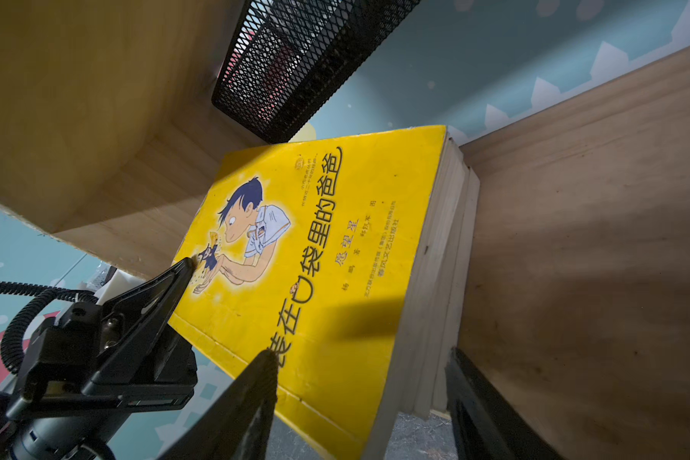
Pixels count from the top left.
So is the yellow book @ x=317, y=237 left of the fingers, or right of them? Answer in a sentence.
Relative to the end effector, the yellow book @ x=317, y=237 falls on the left.
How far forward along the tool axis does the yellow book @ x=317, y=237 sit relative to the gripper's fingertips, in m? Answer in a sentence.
Only counting the approach direction, the yellow book @ x=317, y=237 is forward of the fingertip plane by 0.062 metres.
